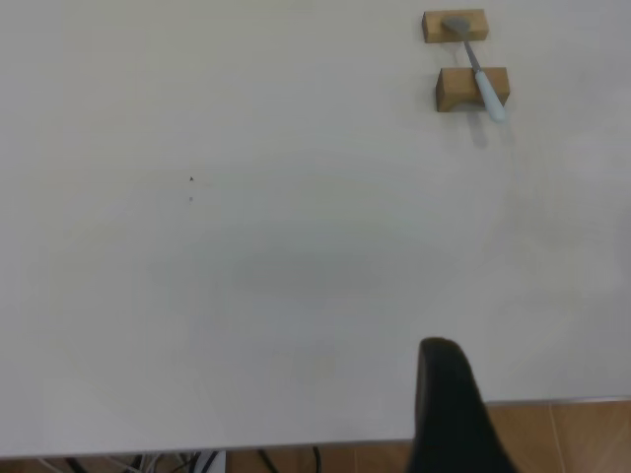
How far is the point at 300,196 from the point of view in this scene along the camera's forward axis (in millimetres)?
542

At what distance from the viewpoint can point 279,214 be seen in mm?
534

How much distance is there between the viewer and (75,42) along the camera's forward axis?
616mm

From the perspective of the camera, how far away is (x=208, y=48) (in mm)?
613

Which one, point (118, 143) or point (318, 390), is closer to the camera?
point (318, 390)

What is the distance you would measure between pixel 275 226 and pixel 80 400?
0.208 m

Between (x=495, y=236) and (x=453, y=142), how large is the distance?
0.103 m

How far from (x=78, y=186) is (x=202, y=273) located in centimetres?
14.4

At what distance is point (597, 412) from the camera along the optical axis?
145.9 centimetres

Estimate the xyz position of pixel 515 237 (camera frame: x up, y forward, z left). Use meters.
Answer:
(0.005, 0.525, -0.167)

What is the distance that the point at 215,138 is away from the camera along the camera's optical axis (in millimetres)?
568

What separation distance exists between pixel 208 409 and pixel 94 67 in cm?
36.0

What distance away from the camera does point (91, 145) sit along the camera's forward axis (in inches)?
22.20

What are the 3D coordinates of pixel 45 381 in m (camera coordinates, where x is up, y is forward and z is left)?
(-0.107, 0.472, 0.214)

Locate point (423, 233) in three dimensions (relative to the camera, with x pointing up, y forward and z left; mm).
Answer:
(9, 527, -89)

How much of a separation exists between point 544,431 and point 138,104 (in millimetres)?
1253

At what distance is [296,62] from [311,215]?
0.569 ft

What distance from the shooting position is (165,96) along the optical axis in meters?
0.588

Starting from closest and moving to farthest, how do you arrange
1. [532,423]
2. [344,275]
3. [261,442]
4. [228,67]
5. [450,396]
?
1. [450,396]
2. [261,442]
3. [344,275]
4. [228,67]
5. [532,423]

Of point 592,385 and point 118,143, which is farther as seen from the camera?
point 118,143

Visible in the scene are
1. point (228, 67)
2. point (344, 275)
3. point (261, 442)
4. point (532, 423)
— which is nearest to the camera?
point (261, 442)

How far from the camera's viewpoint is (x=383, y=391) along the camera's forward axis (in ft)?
1.537
